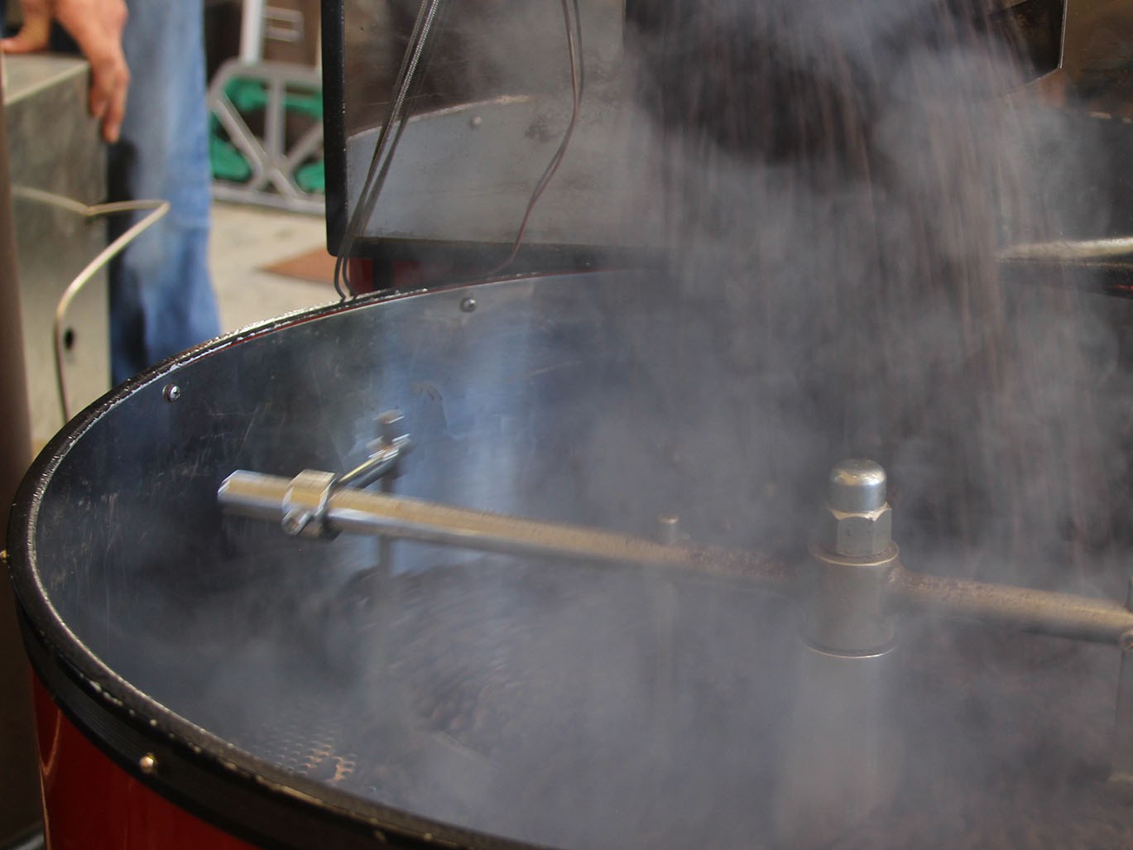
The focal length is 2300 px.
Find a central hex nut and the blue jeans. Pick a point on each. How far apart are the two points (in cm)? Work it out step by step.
Central hex nut: pixel (856, 511), depth ~ 119.7 cm
Blue jeans: pixel (162, 153), depth ~ 209.8 cm
Difference across the image ~ 69.1 cm
Depth difference = 209.8 - 119.7 = 90.1 cm
Distance = sqrt(difference across the image**2 + depth difference**2) = sqrt(69.1**2 + 90.1**2) = 113.5 cm
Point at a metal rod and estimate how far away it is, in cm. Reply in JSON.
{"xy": [904, 582], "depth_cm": 121.7}
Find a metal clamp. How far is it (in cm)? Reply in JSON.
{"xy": [326, 484], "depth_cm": 122.9}
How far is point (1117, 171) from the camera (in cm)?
142.8
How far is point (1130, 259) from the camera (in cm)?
140.4
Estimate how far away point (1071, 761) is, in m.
1.32
